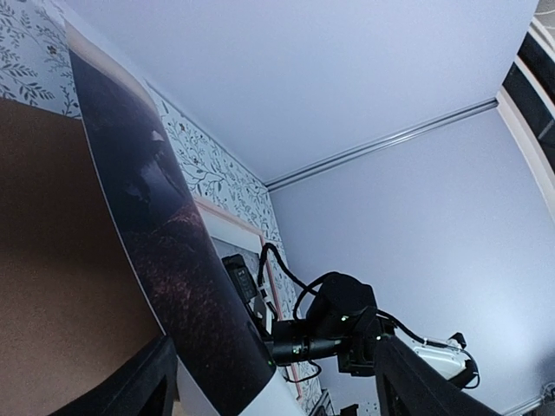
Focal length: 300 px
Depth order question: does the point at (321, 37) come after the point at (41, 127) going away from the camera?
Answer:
Yep.
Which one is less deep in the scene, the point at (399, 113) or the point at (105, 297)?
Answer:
The point at (105, 297).
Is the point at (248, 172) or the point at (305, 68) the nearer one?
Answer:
The point at (305, 68).
